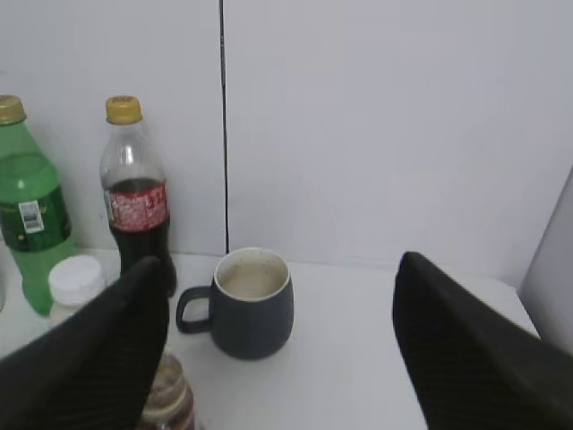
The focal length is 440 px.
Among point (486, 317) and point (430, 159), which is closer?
point (486, 317)

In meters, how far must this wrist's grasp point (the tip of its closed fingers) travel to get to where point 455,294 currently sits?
0.045

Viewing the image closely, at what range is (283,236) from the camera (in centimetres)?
55.3

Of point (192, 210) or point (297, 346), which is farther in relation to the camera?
point (192, 210)

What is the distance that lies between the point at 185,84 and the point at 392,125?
221 millimetres

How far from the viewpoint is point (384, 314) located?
50.1 centimetres

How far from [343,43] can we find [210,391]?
353mm

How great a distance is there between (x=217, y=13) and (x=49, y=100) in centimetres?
21.0

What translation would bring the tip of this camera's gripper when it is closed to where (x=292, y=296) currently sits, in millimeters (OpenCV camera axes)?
(5, 72, 319)

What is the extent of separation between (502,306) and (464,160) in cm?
18.5

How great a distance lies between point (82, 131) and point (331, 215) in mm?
299

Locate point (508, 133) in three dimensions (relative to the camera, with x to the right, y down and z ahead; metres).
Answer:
(0.232, -0.069, 0.466)

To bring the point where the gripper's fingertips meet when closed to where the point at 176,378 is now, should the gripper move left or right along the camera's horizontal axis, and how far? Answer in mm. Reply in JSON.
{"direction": "left", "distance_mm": 64}

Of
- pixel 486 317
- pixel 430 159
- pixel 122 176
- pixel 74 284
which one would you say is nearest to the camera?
pixel 486 317

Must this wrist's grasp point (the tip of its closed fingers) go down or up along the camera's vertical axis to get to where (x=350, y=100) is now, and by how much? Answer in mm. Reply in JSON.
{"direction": "up", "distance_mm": 127}

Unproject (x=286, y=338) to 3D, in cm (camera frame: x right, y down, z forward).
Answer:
(-0.2, 14.2, 44.8)

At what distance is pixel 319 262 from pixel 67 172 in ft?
1.065

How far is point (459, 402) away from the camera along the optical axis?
85 millimetres

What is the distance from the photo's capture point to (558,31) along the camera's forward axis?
1.342 feet

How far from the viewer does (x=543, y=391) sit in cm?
6.2

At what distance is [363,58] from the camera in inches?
17.01

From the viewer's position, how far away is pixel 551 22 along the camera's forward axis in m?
0.405

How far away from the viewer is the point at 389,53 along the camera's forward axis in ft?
1.406

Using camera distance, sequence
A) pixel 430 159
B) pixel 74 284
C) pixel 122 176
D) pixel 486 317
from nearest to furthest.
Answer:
pixel 486 317 → pixel 74 284 → pixel 122 176 → pixel 430 159

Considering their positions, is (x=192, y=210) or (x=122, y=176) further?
(x=192, y=210)

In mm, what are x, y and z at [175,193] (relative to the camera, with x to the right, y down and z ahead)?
(-136, -6, 528)

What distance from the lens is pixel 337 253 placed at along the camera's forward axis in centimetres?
56.2
